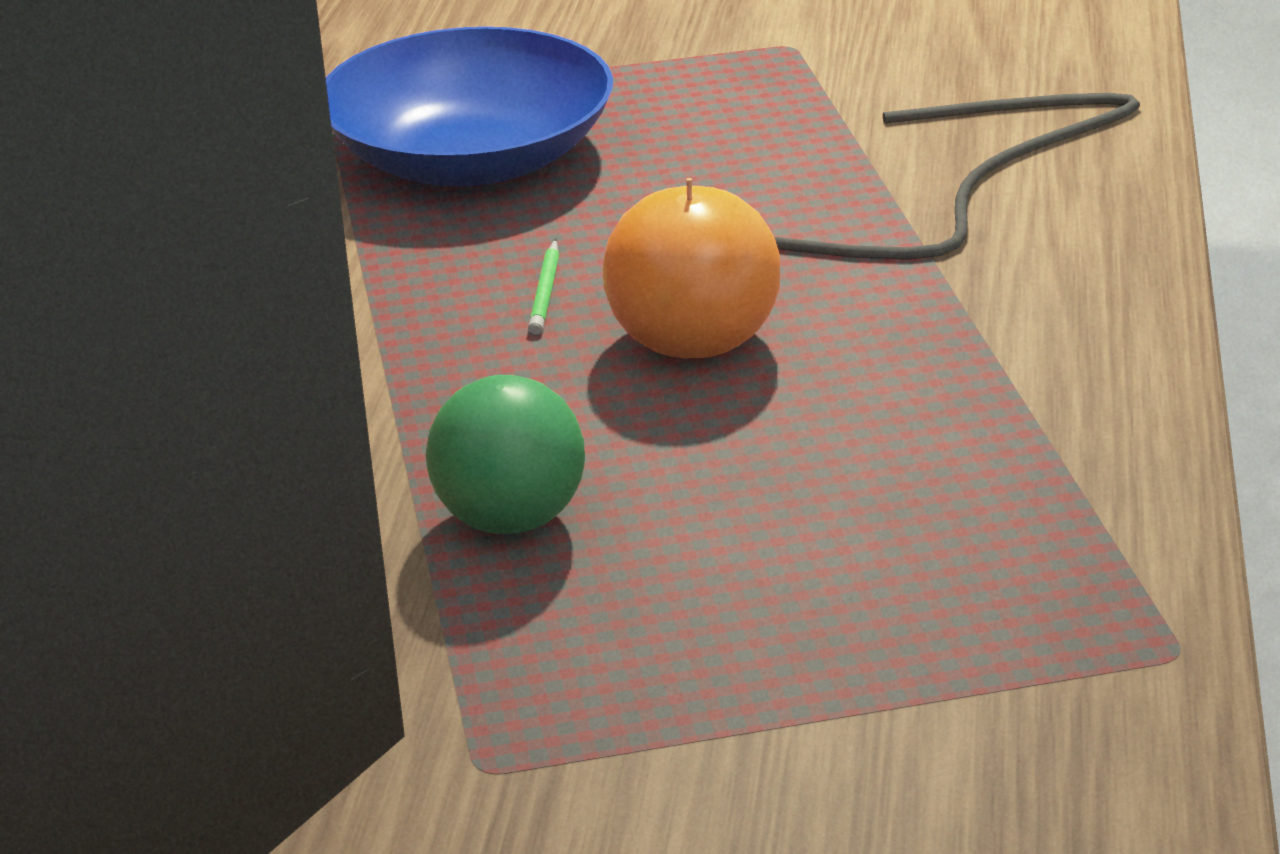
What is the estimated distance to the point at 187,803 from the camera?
66.6 cm

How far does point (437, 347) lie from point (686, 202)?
0.143 m

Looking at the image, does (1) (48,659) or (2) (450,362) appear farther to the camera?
(2) (450,362)

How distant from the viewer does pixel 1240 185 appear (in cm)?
311.2

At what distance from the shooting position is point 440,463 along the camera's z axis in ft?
3.179

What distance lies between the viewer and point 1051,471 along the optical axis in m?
1.023

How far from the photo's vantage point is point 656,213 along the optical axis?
1.076 metres

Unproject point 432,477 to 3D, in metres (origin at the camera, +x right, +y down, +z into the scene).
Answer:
(-0.086, 0.021, 0.979)

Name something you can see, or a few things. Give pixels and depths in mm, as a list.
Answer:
- pen (544, 290): 1156 mm

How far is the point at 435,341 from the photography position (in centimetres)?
113.3

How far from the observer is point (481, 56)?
1340 millimetres

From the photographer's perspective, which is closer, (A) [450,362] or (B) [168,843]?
(B) [168,843]

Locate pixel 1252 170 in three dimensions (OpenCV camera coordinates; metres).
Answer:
(0.816, -0.342, 3.146)

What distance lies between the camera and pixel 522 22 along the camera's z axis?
1.443m

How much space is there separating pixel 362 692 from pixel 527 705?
0.191 m

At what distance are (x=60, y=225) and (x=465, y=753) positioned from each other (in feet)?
1.226

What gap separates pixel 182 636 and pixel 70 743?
4.3 centimetres

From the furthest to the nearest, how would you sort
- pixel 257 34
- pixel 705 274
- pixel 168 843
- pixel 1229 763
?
pixel 705 274, pixel 1229 763, pixel 168 843, pixel 257 34
